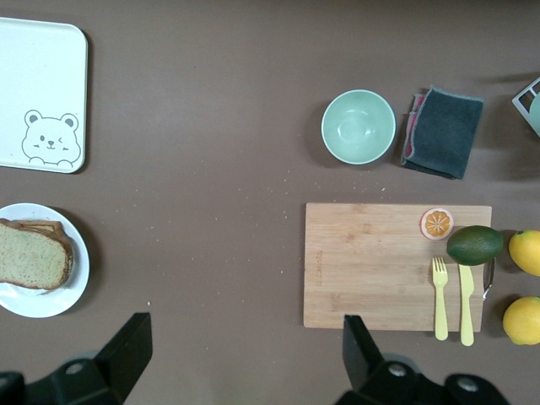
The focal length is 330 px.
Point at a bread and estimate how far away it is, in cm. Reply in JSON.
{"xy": [36, 252], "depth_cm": 58.5}
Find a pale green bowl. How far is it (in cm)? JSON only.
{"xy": [359, 120], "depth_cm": 56.5}
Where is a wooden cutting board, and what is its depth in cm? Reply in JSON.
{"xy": [368, 252], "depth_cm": 59.4}
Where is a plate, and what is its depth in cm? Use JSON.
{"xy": [29, 303], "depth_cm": 63.6}
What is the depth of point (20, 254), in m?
0.58
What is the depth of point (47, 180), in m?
0.63
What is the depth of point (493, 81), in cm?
56.2
